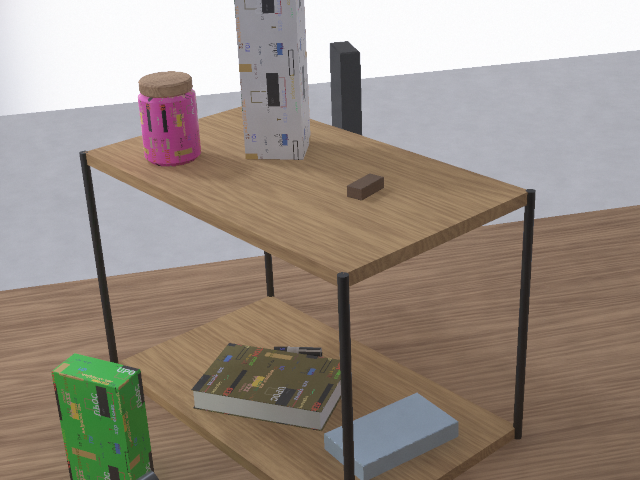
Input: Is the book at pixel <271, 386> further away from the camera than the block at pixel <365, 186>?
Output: yes
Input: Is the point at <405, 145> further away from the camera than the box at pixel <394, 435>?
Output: yes
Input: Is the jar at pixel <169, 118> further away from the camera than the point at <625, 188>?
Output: no
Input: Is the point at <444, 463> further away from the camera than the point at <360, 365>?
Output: no
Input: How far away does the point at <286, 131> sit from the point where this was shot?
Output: 119.2 cm
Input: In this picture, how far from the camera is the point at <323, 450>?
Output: 119.8 cm
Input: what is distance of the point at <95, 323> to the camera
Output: 152.5 cm
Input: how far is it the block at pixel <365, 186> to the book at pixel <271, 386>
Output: 32.4 cm
